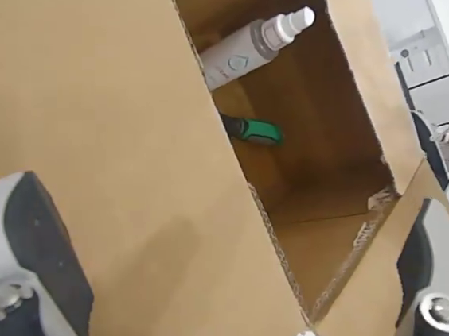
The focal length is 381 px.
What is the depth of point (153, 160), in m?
0.17
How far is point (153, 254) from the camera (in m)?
0.17
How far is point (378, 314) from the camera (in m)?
0.26
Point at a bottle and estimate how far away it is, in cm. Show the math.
Position in the image: (254, 47)
Edges: (247, 25), (268, 62)
Span in the image = sqrt((268 - 247)^2 + (62 - 25)^2) = 43 px
Real span ≈ 3.8 cm
Distance = focal length * real span / span in the image = 381 * 3.8 / 43 = 33.7 cm
